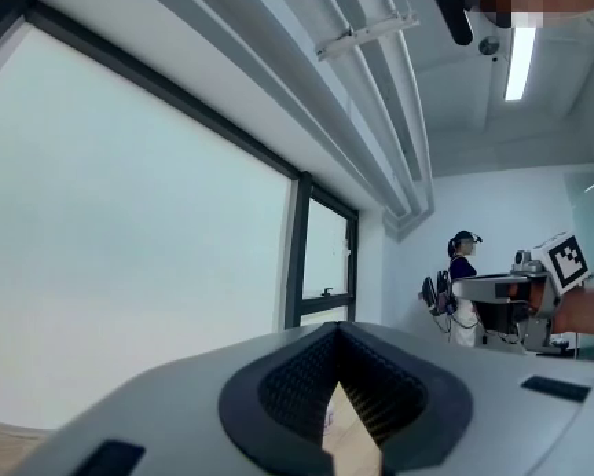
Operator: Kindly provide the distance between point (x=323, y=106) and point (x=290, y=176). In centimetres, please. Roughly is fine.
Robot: Roughly 50 cm.
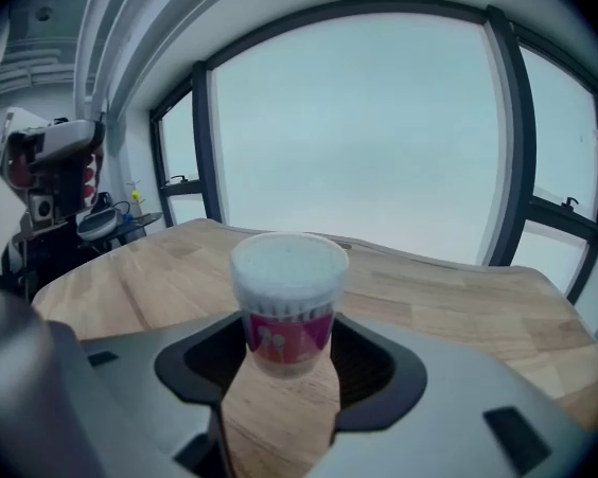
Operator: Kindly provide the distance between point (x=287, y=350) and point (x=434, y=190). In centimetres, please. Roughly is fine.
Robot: Roughly 80 cm.
